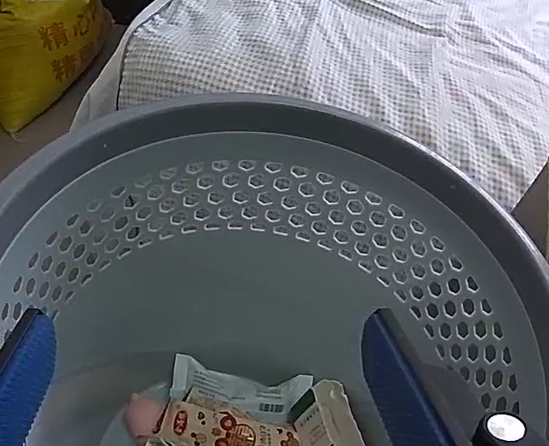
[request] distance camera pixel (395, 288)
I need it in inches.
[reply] 12.1 in
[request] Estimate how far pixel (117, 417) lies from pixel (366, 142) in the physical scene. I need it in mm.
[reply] 280 mm
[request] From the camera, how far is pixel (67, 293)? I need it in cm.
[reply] 26.2 cm
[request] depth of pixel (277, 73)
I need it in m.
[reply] 0.473 m
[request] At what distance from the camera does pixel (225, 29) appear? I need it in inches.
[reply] 20.1 in
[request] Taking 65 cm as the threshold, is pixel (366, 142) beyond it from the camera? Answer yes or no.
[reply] no
